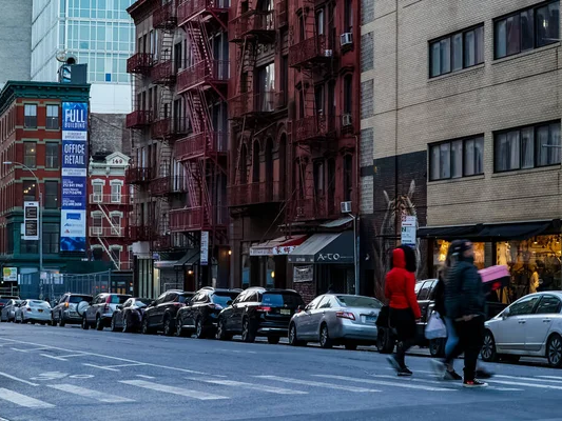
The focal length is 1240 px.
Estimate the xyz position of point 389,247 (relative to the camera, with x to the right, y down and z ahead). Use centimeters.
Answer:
(379, 131, 4332)

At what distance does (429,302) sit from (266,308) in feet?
27.3

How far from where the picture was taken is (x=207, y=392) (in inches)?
640

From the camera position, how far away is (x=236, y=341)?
38.0 m

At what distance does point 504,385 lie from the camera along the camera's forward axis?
16629mm

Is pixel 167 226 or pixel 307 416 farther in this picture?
pixel 167 226

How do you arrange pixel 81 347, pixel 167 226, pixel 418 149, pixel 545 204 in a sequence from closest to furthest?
pixel 81 347
pixel 545 204
pixel 418 149
pixel 167 226

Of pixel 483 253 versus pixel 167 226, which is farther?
pixel 167 226

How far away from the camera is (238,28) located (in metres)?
54.4

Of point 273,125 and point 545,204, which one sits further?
point 273,125

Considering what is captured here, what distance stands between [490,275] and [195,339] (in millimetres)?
14453

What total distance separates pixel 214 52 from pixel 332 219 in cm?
1613

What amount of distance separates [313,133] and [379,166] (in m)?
3.71

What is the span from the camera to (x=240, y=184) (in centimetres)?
5447

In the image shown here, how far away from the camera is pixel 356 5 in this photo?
45.7m

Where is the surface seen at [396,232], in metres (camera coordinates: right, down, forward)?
(3.98, 0.74, 42.63)

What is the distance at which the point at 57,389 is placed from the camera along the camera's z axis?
17.2 m

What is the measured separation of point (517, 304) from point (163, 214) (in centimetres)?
4479

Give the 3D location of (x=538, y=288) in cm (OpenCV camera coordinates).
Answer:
(705, 215, 3404)

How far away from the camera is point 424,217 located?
41.0 metres

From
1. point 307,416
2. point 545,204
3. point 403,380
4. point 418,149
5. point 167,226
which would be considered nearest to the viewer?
point 307,416

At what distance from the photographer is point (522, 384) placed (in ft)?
55.5

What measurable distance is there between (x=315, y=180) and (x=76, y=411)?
35149 mm
